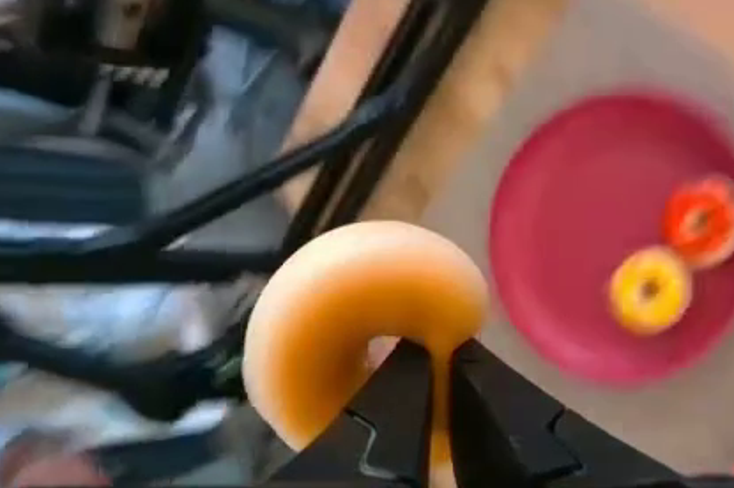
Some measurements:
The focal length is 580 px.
How wide must the gripper open to fit around the tiny yellow sprinkled donut? -> 5.6cm.
